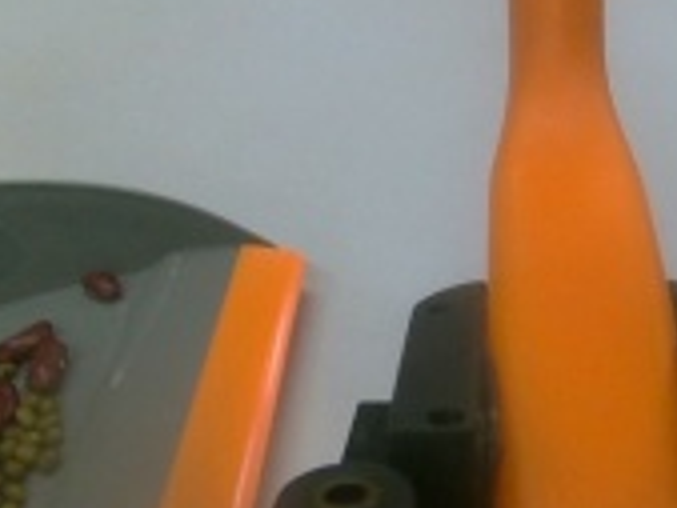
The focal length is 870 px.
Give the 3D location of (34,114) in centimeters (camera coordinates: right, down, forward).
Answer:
(-10.8, -5.1, 34.6)

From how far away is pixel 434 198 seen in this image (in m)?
0.27

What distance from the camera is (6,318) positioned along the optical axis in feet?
0.80

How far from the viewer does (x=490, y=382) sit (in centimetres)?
9.0

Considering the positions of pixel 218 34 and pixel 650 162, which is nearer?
pixel 650 162

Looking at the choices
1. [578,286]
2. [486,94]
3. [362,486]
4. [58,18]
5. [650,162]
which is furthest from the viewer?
[58,18]

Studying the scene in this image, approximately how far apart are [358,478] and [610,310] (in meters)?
0.04

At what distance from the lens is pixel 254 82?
34.2 centimetres

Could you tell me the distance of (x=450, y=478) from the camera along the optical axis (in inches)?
3.03

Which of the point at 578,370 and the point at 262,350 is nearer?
the point at 578,370

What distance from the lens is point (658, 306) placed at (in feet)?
0.32

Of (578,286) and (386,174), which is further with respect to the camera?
(386,174)

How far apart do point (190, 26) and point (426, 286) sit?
20.3 centimetres

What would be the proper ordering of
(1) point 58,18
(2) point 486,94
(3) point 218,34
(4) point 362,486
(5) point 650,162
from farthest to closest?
(1) point 58,18
(3) point 218,34
(2) point 486,94
(5) point 650,162
(4) point 362,486

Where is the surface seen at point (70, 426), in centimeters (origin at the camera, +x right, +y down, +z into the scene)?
(-6.0, 4.0, 21.2)

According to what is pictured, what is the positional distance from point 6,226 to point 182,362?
77mm

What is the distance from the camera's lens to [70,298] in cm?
24.9

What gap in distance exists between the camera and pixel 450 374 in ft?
0.29

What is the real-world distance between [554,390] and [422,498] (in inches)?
0.77

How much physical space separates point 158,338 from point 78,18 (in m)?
0.23

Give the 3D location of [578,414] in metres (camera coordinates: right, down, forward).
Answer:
(0.024, 0.016, 0.085)

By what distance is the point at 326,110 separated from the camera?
31.7 centimetres

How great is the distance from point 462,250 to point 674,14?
0.17 meters
